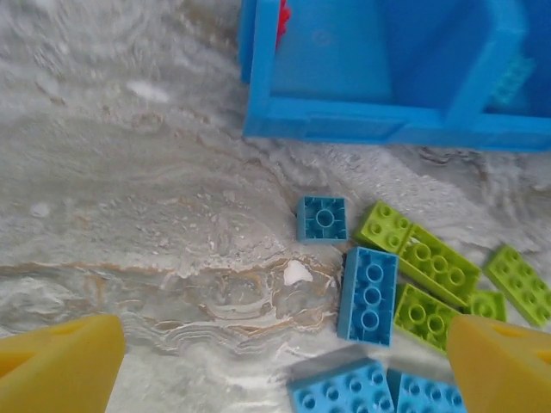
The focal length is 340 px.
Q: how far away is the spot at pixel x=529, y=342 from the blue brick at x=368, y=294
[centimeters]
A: 17.0 cm
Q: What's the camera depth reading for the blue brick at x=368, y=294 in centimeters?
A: 23.8 cm
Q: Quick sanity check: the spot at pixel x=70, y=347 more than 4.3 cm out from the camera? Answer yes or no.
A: yes
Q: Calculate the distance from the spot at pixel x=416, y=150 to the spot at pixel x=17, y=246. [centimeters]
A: 31.2 cm
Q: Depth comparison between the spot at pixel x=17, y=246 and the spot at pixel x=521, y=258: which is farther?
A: the spot at pixel x=521, y=258
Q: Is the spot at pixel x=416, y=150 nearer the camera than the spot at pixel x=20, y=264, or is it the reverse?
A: the spot at pixel x=20, y=264
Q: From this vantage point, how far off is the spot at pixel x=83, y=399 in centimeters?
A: 7.7 cm
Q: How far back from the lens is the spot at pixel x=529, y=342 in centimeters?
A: 7.2 cm
